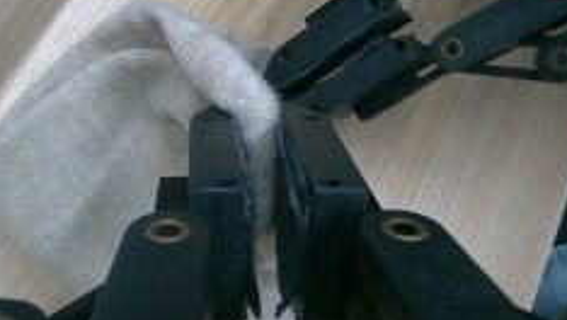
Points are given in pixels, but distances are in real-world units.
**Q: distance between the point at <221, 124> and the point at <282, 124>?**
The distance is about 1.2 centimeters.

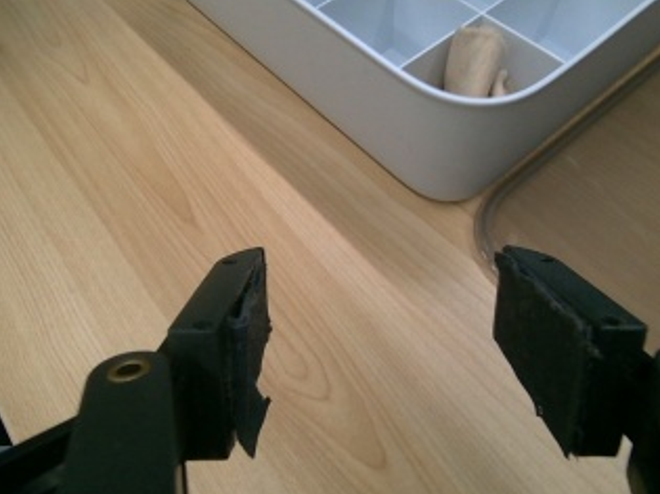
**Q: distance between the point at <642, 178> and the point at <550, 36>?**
The distance is about 11.3 centimeters.

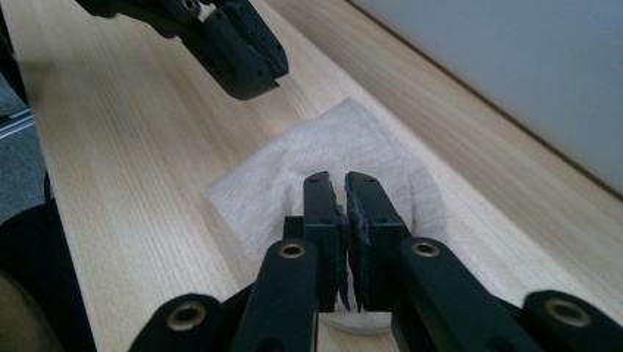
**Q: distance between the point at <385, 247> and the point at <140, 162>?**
The distance is about 15.7 centimeters.

